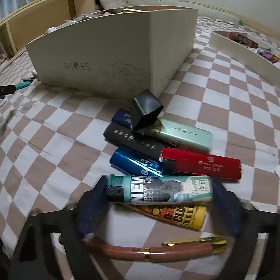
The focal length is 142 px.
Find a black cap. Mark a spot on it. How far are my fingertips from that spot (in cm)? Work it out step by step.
Where the fingertips would meet: pixel (160, 177), depth ≈ 12.9 cm
Black cap: pixel (146, 110), depth ≈ 11.5 cm
Ahead = object depth - fingertip depth = 11.5 - 12.9 = -1.4 cm
Right of the fingertips ≈ -1.2 cm
Down from the fingertips ≈ -6.0 cm
Total distance = √(ahead² + right² + down²) = √((-1.4)² + (-1.2)² + (-6.0)²) = 6.3 cm
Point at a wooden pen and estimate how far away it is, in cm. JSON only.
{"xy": [156, 252], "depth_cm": 7.1}
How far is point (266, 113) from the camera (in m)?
0.173
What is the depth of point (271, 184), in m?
0.114
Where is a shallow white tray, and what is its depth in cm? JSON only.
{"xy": [262, 64], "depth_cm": 22.2}
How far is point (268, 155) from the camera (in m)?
0.134
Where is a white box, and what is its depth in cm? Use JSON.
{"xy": [103, 57], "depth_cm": 13.0}
